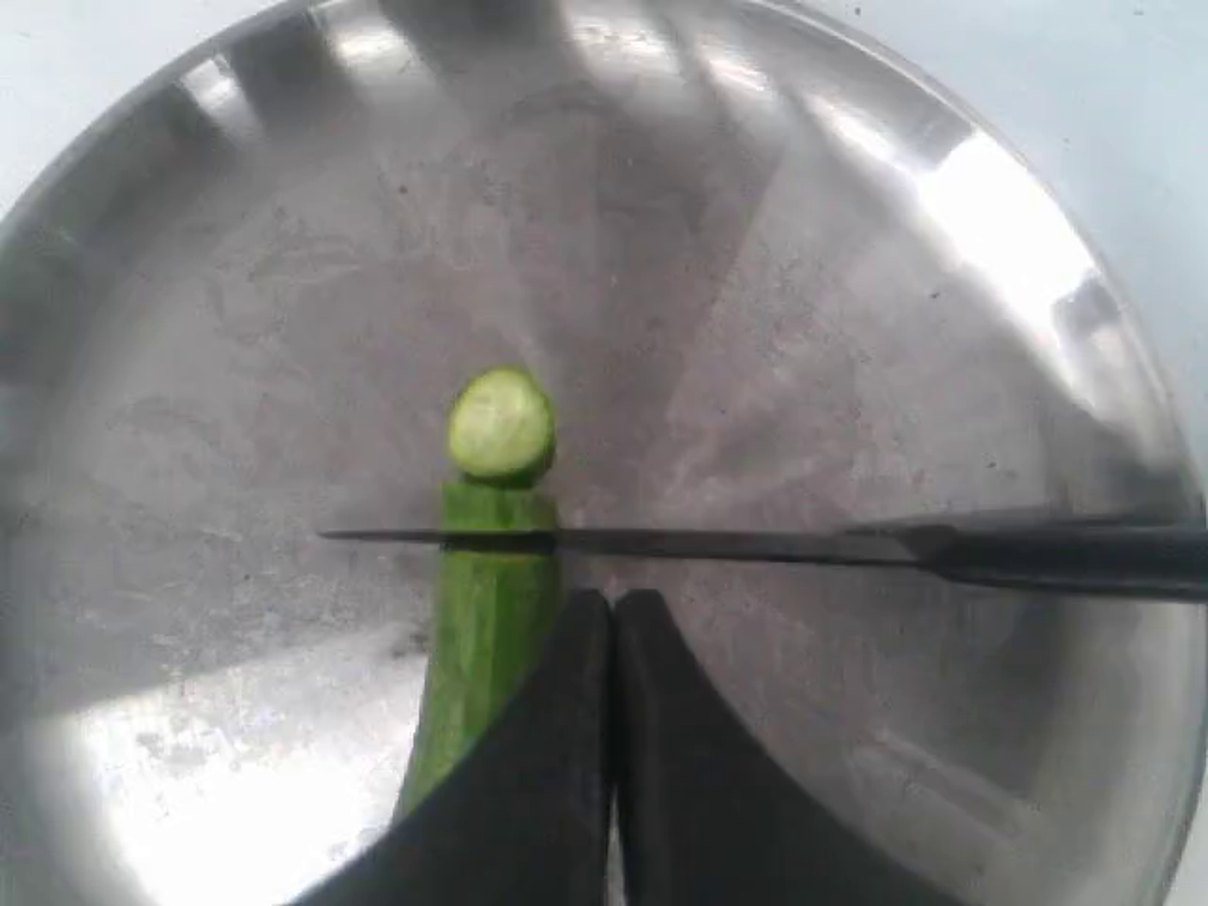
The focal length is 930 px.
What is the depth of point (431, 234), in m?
0.186
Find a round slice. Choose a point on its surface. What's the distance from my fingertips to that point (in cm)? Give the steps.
Where the fingertips would meet: pixel (614, 659), depth ≈ 12.0 cm
Round slice: pixel (501, 419), depth ≈ 16.6 cm
Ahead = object depth - fingertip depth = 16.6 - 12.0 = 4.6 cm
Right of the fingertips ≈ -2.0 cm
Down from the fingertips ≈ -3.0 cm
Straight-line distance = √(ahead² + right² + down²) = √(4.6² + (-2.0)² + (-3.0)²) = 5.8 cm
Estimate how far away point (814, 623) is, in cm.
18.8
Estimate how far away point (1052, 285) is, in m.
0.206
